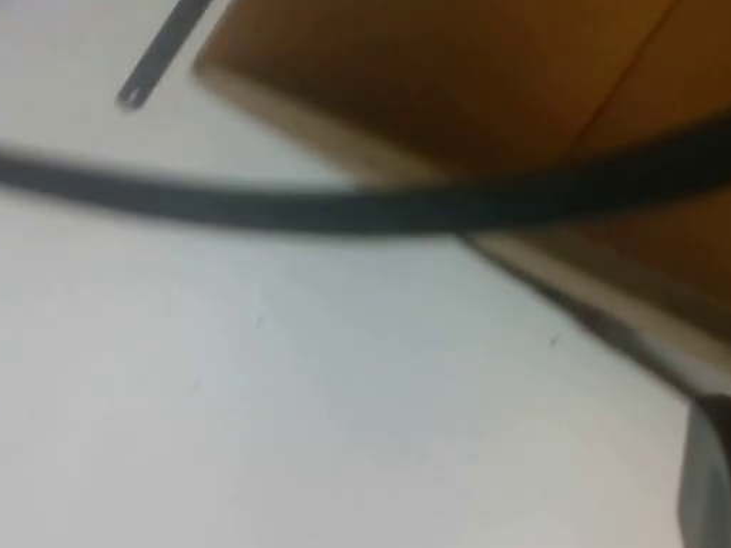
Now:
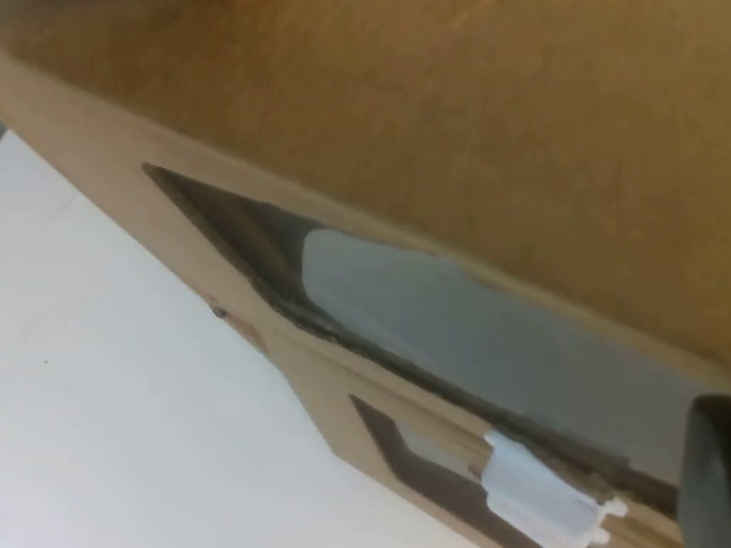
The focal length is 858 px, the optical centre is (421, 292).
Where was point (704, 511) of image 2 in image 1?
on the gripper
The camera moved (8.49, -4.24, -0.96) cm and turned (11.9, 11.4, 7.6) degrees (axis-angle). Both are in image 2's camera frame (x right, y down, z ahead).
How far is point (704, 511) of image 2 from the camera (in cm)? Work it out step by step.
Match in image 1: it moves with the camera, so can't triangulate
Depth by eye ≈ 10.8 cm
